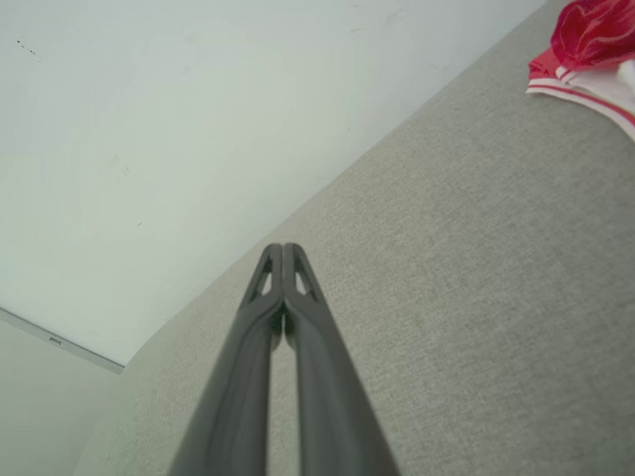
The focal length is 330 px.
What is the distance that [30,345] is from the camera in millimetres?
895

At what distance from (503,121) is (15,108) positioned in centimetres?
81.0

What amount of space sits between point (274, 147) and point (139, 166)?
288 mm

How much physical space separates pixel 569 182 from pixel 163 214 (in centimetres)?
70.0

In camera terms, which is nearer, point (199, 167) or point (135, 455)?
point (135, 455)

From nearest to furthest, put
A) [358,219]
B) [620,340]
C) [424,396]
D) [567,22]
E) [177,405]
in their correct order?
[620,340]
[424,396]
[567,22]
[358,219]
[177,405]

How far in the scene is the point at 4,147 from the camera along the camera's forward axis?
59.1 cm

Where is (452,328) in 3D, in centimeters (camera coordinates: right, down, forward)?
(7.8, 5.3, 19.6)

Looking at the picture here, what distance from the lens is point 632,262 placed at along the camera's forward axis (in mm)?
158

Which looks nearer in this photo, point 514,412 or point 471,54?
point 514,412

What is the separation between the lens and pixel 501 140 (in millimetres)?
258

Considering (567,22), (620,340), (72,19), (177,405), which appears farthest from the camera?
(72,19)

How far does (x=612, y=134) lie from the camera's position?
0.199 meters

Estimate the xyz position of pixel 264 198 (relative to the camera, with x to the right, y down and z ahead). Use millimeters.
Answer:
(-113, -85, 680)

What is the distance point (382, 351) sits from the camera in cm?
21.8

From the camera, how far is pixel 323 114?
1.936 ft

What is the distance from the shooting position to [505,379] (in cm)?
16.5

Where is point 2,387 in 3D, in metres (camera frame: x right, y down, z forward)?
(-0.895, 0.431, 0.792)

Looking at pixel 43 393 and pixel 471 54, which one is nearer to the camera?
pixel 471 54

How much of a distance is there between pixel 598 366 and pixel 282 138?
0.558 metres

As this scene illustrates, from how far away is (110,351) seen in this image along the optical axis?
980mm

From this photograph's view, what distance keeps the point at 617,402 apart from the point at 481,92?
0.277 metres

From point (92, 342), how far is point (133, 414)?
668 mm
